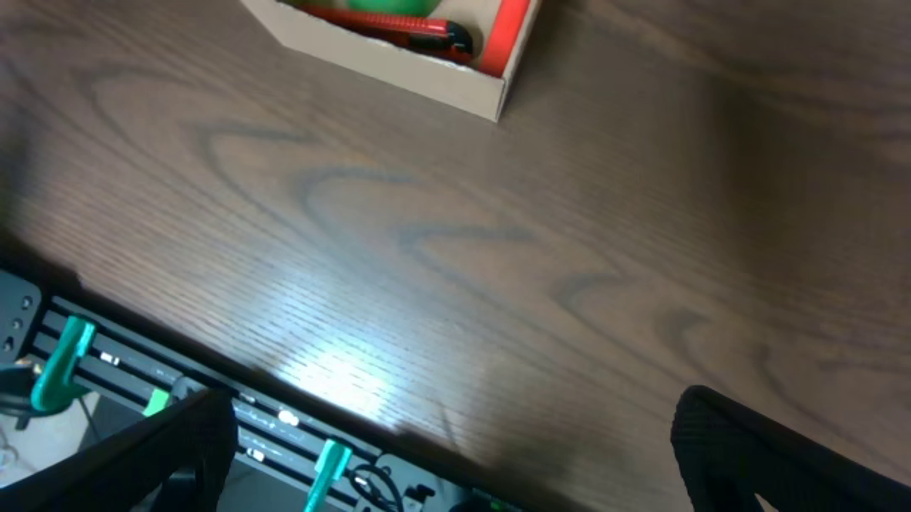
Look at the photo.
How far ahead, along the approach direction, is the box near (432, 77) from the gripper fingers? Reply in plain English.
Ignoring sideways offset, the box near (432, 77) is ahead of the fingertips along the gripper's pointing direction by 26.7 centimetres.

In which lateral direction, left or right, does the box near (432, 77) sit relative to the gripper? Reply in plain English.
With respect to the fingers, the box near (432, 77) is located on the left.

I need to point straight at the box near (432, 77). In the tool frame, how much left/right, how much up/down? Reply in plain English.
Aligning the claw with the box near (432, 77) in gripper coordinates takes 1.5 centimetres to the left and 5.0 centimetres up.

